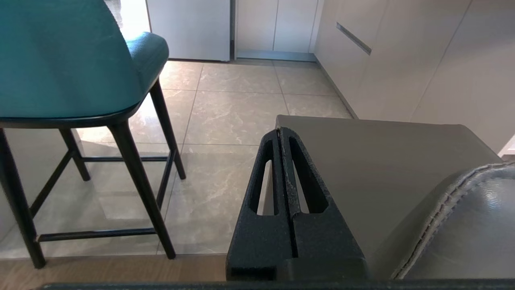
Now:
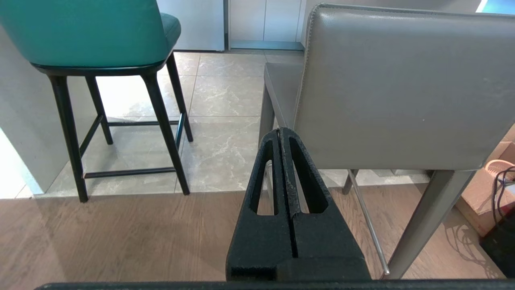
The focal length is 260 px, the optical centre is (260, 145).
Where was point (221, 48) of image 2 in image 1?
[226, 58]
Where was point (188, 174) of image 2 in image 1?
[175, 227]
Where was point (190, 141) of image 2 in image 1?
[183, 178]
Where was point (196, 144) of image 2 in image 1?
[189, 183]
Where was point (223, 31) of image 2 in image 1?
[229, 38]
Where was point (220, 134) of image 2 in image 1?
[219, 169]
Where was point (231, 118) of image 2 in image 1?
[233, 147]
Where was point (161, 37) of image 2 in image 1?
[132, 76]
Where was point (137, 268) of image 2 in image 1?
out of view
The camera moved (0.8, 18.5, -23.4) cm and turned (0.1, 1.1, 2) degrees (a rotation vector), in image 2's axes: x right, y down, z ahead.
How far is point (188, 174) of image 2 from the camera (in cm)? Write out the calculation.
Same point in image 1: (175, 227)
Lens distortion: small
With the camera's turn undone = (175, 227) rotated by (-0.1, -1.1, -2) degrees = (172, 231)
Parallax in y = 231 - 174 = 57 px
Pixels from centre = 231 - 145 = 86 px
Depth = (focal length × move down - pixels from centre × move ahead) / parallax = (260 × 18.5 - 86 × (-23.4)) / 57 = (4810 - (-2012.4)) / 57 = 6822.4 / 57 = 119.7 cm
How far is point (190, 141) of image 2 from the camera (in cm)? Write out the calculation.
Same point in image 1: (183, 178)
Lens distortion: small
With the camera's turn undone = (183, 178) rotated by (-0.1, -1.1, -2) degrees = (179, 181)
Parallax in y = 181 - 141 = 40 px
Pixels from centre = 181 - 145 = 36 px
Depth = (focal length × move down - pixels from centre × move ahead) / parallax = (260 × 18.5 - 36 × (-23.4)) / 40 = (4810 - (-842.4)) / 40 = 5652.4 / 40 = 141.3 cm
